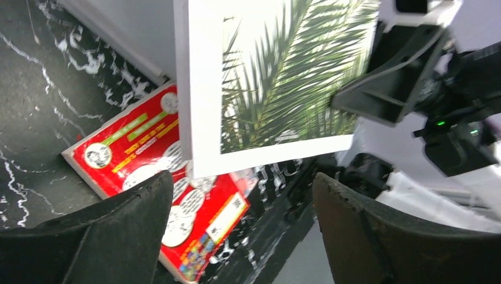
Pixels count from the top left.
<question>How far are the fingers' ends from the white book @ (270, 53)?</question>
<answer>Around 9.6 centimeters to the white book @ (270, 53).</answer>
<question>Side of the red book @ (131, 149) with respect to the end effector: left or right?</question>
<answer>Left, judging by the image.</answer>
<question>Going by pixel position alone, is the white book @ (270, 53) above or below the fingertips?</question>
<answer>In the photo, the white book @ (270, 53) is above the fingertips.</answer>
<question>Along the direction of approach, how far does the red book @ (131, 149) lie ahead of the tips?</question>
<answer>That'd be 7.4 centimeters.</answer>
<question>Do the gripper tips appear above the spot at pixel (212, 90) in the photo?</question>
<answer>No.</answer>
